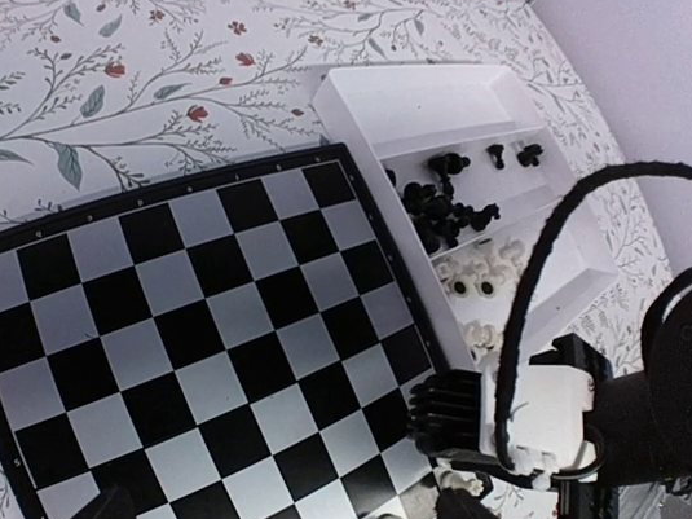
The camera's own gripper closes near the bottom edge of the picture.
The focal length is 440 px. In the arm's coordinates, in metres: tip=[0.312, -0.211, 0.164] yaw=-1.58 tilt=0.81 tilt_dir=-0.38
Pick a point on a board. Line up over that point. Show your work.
Board: pixel (207, 343)
Spot straight below the gripper: (193, 461)
Gap right in the picture: about 0.006 m
Gap up in the picture: about 0.065 m
Picture right, in the arm's axes = (cos(yaw), sin(yaw)) = (cos(-1.58), sin(-1.58)) = (-0.009, -1.000)
Picture up, in the arm's axes = (-sin(yaw), cos(yaw)) = (1.000, -0.009)
Move = gap right * picture right + gap up * picture up = 0.006 * (-0.009, -1.000) + 0.065 * (1.000, -0.009) = (0.065, -0.007) m
Goal = tip + move = (0.312, -0.211) + (0.065, -0.007) = (0.377, -0.218) m
Distance to move = sqrt(0.065^2 + (-0.007)^2) = 0.065 m
Already lined up (within 0.02 m)? 0.065 >= 0.02, so no
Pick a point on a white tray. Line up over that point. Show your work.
White tray: pixel (397, 115)
Spot straight below the gripper: (193, 461)
Gap right in the picture: about 0.162 m
Gap up in the picture: about 0.275 m
Picture right, in the arm's axes = (cos(yaw), sin(yaw)) = (cos(-1.58), sin(-1.58)) = (-0.009, -1.000)
Picture up, in the arm's axes = (-sin(yaw), cos(yaw)) = (1.000, -0.009)
Move = gap right * picture right + gap up * picture up = 0.162 * (-0.009, -1.000) + 0.275 * (1.000, -0.009) = (0.274, -0.164) m
Goal = tip + move = (0.312, -0.211) + (0.274, -0.164) = (0.586, -0.375) m
Distance to move = sqrt(0.274^2 + (-0.164)^2) = 0.319 m
Already lined up (within 0.02 m)? 0.319 >= 0.02, so no
